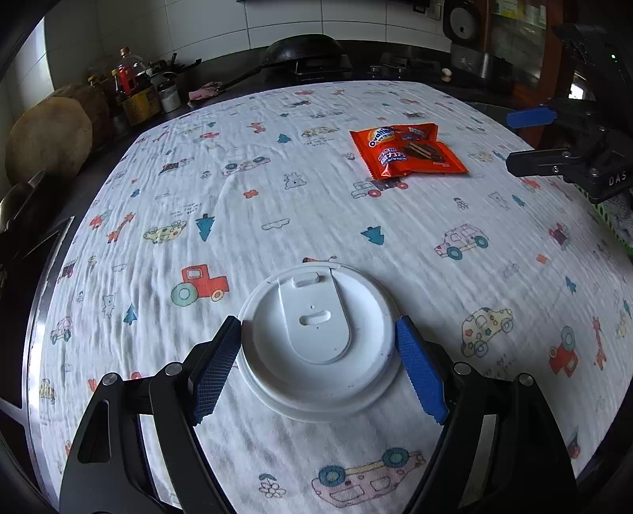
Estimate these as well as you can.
| depth reading for pixel (340, 68) | 66.0cm. |
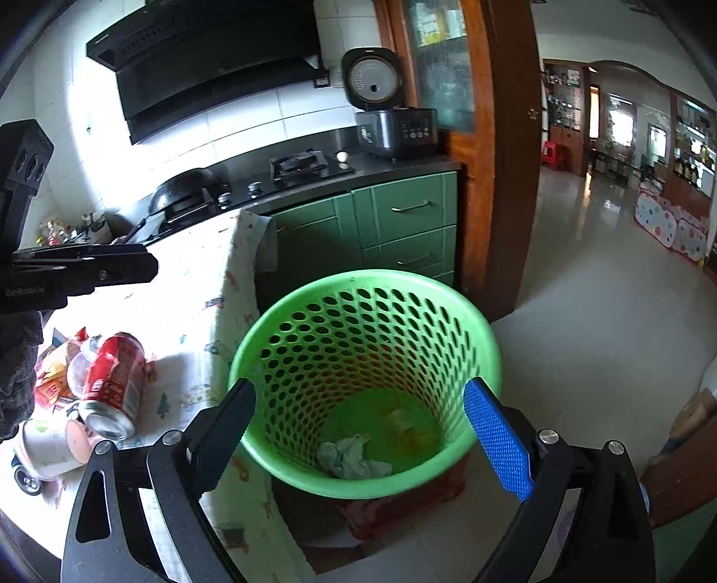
| depth reading for pixel (514, 372) | 100.0cm. |
